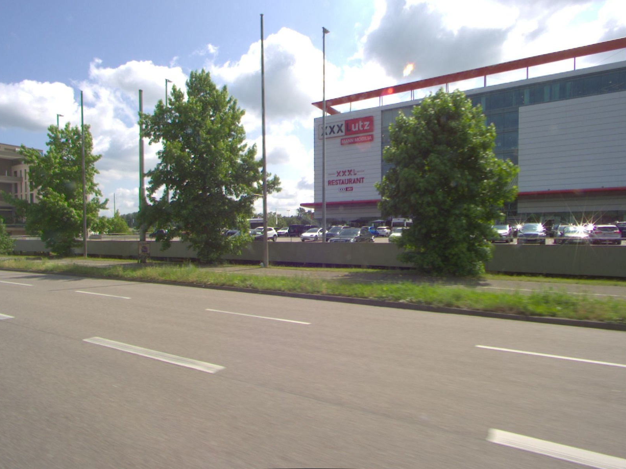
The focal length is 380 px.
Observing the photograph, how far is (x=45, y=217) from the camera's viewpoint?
97.4ft

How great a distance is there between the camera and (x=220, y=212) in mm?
20905

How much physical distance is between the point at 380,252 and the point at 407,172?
911 cm

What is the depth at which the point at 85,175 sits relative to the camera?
2700 centimetres

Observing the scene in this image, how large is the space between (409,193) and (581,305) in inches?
275

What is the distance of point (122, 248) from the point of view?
34.7m

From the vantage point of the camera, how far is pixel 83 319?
302 inches

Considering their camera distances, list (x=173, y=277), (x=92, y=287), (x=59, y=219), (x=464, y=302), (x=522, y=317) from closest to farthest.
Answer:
(x=522, y=317) < (x=464, y=302) < (x=92, y=287) < (x=173, y=277) < (x=59, y=219)

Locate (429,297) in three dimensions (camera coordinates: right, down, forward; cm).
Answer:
(281, 146, 926)

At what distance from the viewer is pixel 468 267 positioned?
43.7 ft

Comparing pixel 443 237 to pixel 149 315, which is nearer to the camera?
pixel 149 315

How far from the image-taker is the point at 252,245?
2676 centimetres

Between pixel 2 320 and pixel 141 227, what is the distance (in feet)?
50.7

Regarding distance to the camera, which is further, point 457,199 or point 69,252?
point 69,252

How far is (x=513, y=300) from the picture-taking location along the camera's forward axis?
8484 mm

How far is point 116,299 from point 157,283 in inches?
151

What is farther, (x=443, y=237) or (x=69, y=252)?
(x=69, y=252)

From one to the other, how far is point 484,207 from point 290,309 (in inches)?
344

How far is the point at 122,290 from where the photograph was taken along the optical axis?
39.1 ft

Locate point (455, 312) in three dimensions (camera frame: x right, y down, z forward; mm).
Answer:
(3200, 1677, 8612)

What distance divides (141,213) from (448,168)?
15151mm

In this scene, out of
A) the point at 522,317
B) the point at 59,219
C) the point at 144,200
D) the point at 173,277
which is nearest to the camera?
the point at 522,317

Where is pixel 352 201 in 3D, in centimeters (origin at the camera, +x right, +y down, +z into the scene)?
(771, -624, 7451)
